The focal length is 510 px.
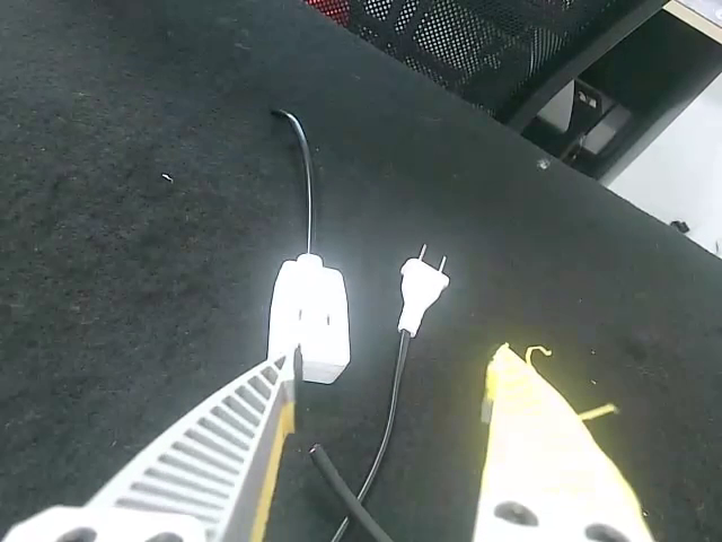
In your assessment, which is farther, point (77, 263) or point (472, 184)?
point (472, 184)

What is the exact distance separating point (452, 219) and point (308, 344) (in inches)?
5.92

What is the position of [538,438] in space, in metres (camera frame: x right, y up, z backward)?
(0.034, -0.031, -0.092)

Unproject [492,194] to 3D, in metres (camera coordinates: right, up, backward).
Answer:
(0.097, 0.048, -0.345)

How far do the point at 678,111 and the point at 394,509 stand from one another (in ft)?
5.00

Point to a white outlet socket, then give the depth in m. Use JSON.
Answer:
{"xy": [307, 326], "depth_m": 0.204}

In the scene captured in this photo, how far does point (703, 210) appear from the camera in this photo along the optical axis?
4.579ft

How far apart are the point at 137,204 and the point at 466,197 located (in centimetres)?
19.9

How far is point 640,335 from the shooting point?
0.31 metres

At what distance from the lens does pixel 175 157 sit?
263 millimetres

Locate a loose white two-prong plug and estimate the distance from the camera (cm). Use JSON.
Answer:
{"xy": [422, 293], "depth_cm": 25.9}

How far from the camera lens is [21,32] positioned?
0.28 metres

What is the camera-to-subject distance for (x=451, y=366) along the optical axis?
244mm

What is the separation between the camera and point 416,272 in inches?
10.37

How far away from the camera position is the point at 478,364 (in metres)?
0.25

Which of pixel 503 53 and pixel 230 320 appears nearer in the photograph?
pixel 230 320

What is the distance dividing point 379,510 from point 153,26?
30.8cm

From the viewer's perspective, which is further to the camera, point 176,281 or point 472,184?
point 472,184

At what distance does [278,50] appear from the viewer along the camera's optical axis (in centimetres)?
36.1
